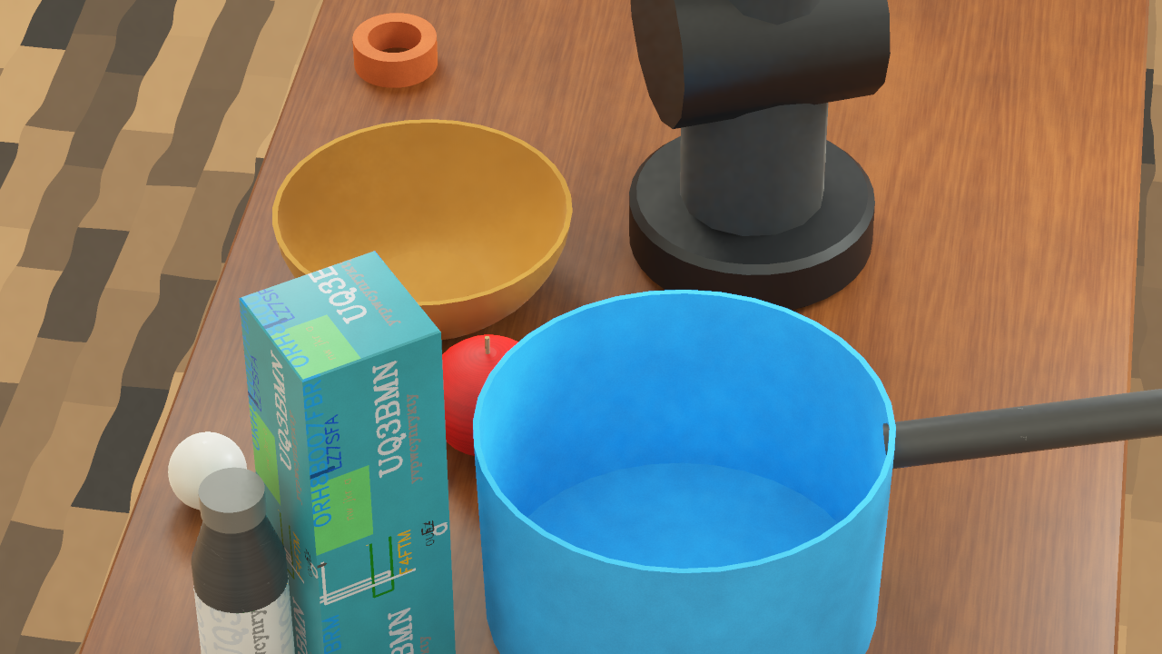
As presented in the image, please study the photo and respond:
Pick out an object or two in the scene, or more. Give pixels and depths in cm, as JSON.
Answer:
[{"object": "ball", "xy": [201, 462], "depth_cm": 169.1}, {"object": "box", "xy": [353, 458], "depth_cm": 150.5}]

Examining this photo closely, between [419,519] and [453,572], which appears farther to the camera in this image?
[453,572]

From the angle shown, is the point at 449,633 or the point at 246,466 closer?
the point at 449,633

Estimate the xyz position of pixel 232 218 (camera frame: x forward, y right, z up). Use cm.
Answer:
(330.7, -34.2, 10.7)

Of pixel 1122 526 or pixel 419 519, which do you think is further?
pixel 1122 526

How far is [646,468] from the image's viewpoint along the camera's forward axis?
1.73 metres

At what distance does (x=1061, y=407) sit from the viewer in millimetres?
1578

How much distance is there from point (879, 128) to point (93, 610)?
45.86 inches

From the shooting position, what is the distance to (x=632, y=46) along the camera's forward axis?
2.02 metres

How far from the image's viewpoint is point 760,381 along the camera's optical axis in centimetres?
168.9

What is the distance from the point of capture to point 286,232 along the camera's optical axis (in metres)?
1.82

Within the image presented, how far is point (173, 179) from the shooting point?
3355mm

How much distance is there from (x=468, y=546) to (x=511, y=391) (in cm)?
9.7

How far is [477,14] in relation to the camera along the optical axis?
2049 millimetres

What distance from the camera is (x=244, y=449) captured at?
5.748 ft

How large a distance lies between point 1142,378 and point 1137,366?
0.056 feet

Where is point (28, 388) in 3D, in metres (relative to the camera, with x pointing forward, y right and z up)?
(3.116, -0.511, -0.057)

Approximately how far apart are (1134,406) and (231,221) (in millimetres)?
1840
